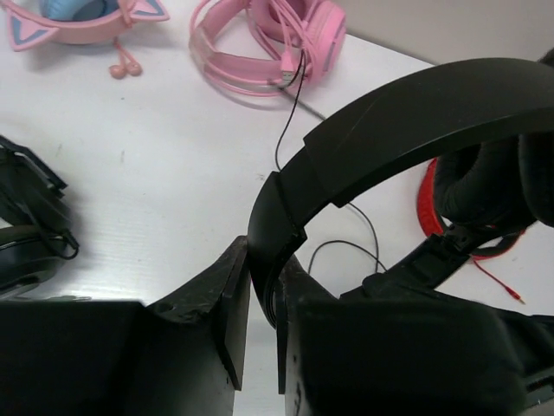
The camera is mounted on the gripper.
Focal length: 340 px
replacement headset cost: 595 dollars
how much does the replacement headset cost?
595 dollars
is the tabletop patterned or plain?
plain, with a few faint marks
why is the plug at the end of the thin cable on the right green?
it's not green, it's red
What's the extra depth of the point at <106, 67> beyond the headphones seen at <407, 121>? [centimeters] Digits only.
34.0
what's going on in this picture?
a dark gripper is holding a black headband over a white table with several other headsets lying around on it.
